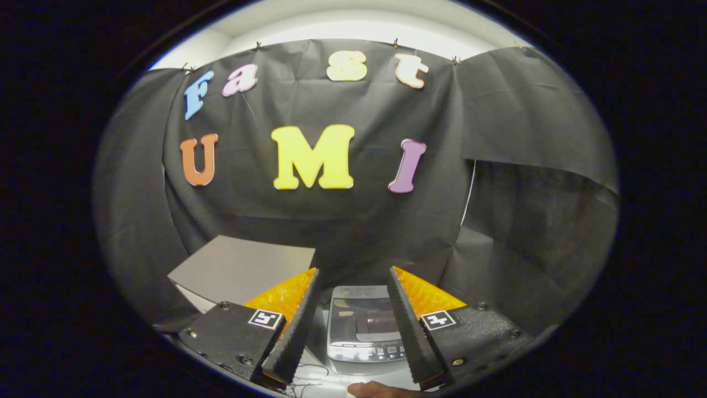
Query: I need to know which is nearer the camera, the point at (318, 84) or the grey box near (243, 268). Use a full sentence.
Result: For the point at (318, 84) versus the grey box near (243, 268), closer to the camera is the grey box near (243, 268).
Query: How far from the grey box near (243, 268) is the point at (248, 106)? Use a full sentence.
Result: The direct distance between the point at (248, 106) and the grey box near (243, 268) works out to 73.5 cm.
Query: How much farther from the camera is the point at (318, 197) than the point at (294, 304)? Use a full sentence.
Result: The point at (318, 197) sits deeper in the scene than the point at (294, 304), by 67.7 cm.
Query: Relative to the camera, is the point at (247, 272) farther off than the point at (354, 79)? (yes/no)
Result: No
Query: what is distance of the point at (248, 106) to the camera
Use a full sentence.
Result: The point at (248, 106) lies at roughly 55.9 cm from the camera.
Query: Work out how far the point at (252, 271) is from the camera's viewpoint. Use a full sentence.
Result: Along the camera's viewing axis, the point at (252, 271) is 35.5 cm out.
